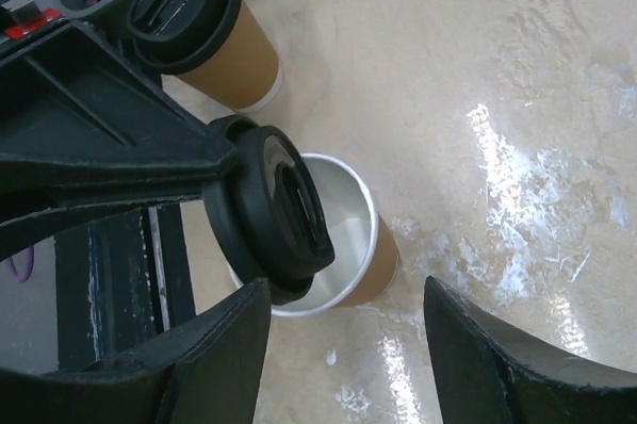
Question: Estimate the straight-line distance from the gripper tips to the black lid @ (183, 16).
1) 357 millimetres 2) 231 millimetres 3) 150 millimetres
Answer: 2

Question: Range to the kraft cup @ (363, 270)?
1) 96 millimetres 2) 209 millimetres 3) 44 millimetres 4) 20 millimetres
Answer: 2

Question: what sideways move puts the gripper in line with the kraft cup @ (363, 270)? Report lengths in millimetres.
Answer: 9 millimetres to the right.

